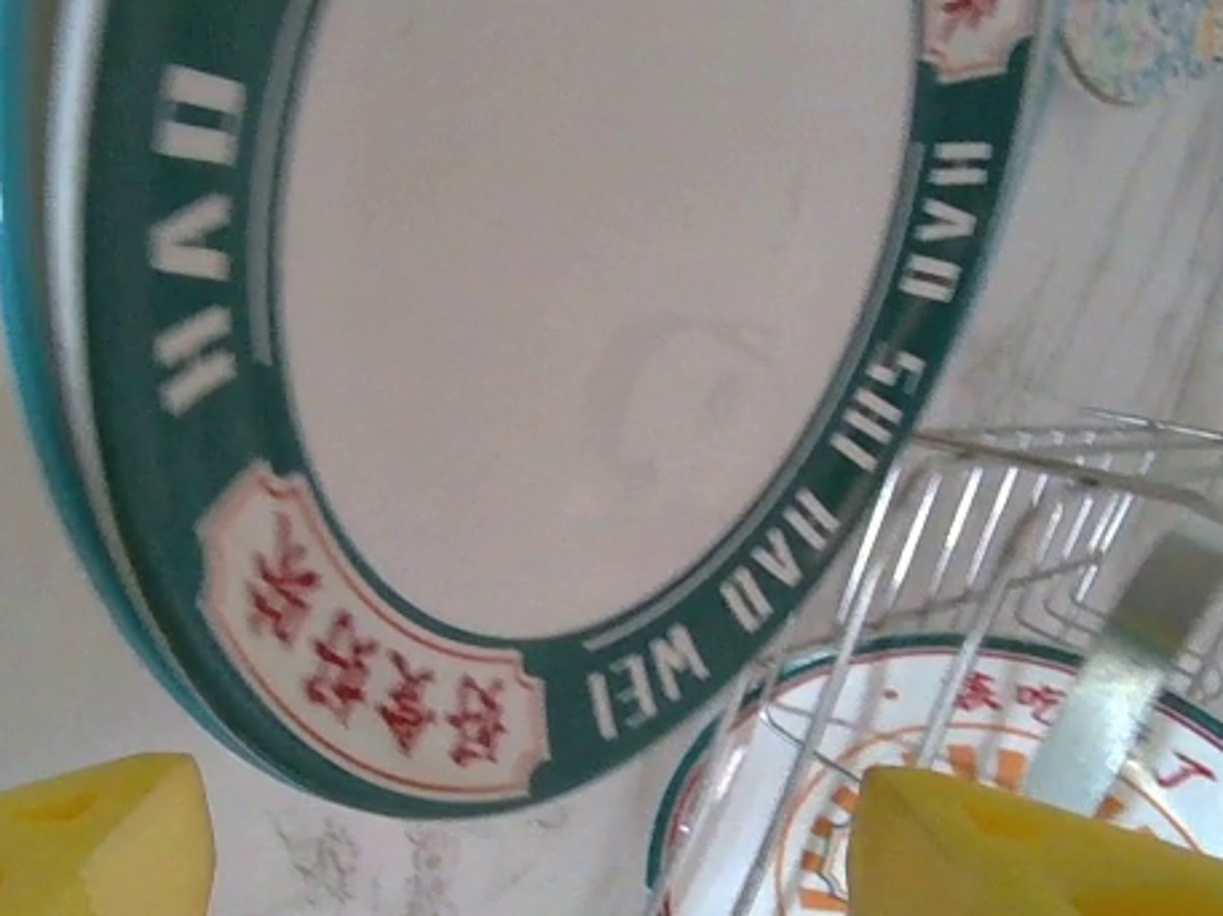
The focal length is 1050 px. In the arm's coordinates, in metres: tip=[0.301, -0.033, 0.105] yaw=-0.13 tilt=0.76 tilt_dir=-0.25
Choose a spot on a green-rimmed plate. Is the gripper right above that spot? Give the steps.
Green-rimmed plate: pixel (523, 210)
Spot straight below the gripper: (306, 609)
Gap right in the picture ~ 0.048 m
Gap up in the picture ~ 0.031 m
Picture right, in the arm's axes = (cos(yaw), sin(yaw)) = (cos(-0.13), sin(-0.13)) = (0.992, -0.130)
Picture up, in the arm's axes = (-sin(yaw), cos(yaw)) = (0.130, 0.992)
Move = gap right * picture right + gap up * picture up = 0.048 * (0.992, -0.130) + 0.031 * (0.130, 0.992) = (0.052, 0.025) m
Goal = tip + move = (0.301, -0.033) + (0.052, 0.025) = (0.353, -0.008) m
Distance to move = sqrt(0.052**2 + 0.025**2) = 0.058 m
Lined up (within 0.02 m)? 0.058 >= 0.02, so no
